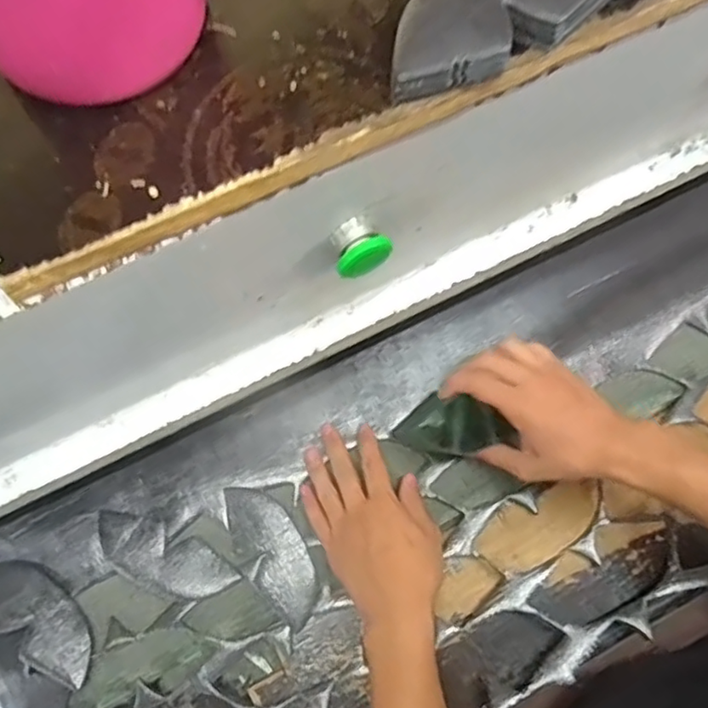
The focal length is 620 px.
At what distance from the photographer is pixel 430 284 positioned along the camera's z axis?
0.522 meters

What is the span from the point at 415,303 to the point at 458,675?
0.318 m

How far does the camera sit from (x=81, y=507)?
0.545 m

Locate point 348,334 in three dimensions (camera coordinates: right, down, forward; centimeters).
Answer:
(-0.4, -1.5, 51.3)

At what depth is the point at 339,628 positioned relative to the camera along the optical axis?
530 mm

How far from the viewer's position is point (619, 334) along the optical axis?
59.9 cm

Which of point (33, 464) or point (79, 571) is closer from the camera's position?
point (33, 464)

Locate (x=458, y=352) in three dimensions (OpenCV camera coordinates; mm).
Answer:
(99, 0, 590)

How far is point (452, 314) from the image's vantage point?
0.609 metres

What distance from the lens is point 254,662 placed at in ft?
1.759

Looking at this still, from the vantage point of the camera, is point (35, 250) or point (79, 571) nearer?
point (35, 250)

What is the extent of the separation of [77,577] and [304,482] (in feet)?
0.704

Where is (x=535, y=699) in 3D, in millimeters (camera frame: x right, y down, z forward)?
(143, 272, 473)

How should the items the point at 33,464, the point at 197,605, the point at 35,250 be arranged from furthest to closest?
the point at 197,605 → the point at 33,464 → the point at 35,250

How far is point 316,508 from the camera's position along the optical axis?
0.542m

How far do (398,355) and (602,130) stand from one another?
25.9 centimetres

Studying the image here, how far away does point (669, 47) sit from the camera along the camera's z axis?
48.2 cm

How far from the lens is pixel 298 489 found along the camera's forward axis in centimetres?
55.7

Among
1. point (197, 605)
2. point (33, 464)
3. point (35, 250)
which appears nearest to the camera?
point (35, 250)

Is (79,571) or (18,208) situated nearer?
(18,208)

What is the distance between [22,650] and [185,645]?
130mm

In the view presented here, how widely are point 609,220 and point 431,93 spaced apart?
308mm

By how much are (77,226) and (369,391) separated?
1.101ft
